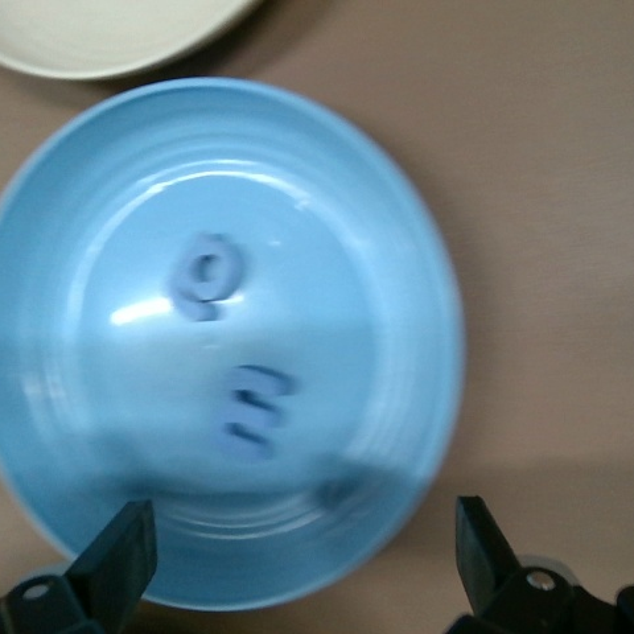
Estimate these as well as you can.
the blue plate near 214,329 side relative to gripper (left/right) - Left
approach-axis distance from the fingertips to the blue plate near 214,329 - 47 mm
